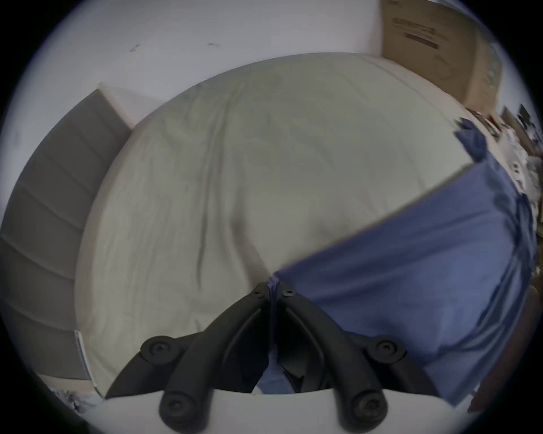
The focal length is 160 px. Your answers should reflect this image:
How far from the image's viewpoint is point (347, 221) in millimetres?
130

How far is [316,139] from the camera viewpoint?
0.586 ft

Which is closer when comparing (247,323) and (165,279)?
(247,323)

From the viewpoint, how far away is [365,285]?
100 millimetres

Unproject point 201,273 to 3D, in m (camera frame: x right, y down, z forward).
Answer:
(-0.067, 0.052, 0.137)

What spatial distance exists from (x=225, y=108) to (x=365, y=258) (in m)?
0.357

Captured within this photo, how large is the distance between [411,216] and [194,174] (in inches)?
10.17

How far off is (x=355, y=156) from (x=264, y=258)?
0.145 metres

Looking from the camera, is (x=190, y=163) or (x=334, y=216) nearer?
(x=334, y=216)

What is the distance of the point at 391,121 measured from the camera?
0.566ft

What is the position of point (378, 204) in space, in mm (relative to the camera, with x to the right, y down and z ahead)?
(100, -12, 129)

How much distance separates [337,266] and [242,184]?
125 mm

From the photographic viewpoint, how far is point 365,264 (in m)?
0.107

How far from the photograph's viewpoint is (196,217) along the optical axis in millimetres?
166

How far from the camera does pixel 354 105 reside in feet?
0.662

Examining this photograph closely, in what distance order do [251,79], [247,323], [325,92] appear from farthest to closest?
1. [251,79]
2. [325,92]
3. [247,323]

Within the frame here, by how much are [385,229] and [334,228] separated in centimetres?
4.6

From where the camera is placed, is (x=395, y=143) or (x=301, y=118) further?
(x=301, y=118)

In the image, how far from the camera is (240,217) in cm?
15.4

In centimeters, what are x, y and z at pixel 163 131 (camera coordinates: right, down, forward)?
(-29.3, -23.5, 33.1)

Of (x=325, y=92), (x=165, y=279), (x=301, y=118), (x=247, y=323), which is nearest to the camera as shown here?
(x=247, y=323)

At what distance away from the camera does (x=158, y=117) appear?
43.9 centimetres

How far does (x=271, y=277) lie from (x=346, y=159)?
143 mm
